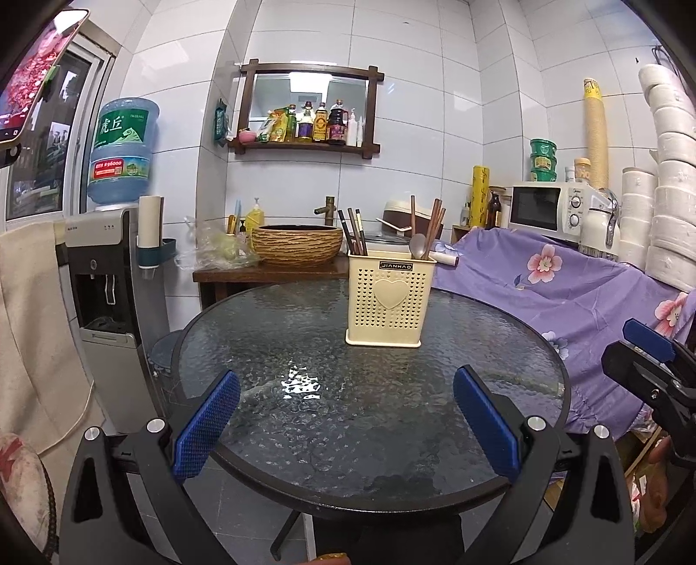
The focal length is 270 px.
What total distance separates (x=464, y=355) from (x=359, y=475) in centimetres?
30.4

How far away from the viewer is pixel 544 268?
79.0 centimetres

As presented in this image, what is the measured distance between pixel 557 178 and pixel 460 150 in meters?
0.62

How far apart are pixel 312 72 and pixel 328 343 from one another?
4.643 feet

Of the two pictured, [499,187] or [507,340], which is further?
[499,187]

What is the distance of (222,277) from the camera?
89.1 cm

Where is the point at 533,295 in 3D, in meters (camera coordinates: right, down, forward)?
(0.654, 0.010, 0.775)

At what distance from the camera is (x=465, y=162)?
136.5 centimetres

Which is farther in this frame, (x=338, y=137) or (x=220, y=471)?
(x=338, y=137)

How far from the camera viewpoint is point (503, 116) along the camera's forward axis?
43.16 inches

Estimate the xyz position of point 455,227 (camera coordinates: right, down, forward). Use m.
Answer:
(0.633, -0.385, 1.447)

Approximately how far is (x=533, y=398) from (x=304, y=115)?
139.6 cm

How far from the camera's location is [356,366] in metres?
0.39

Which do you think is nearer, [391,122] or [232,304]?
[232,304]

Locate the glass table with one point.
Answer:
[305,417]

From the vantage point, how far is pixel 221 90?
2.698 feet

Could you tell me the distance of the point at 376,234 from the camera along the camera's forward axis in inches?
44.04

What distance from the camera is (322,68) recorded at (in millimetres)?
1036
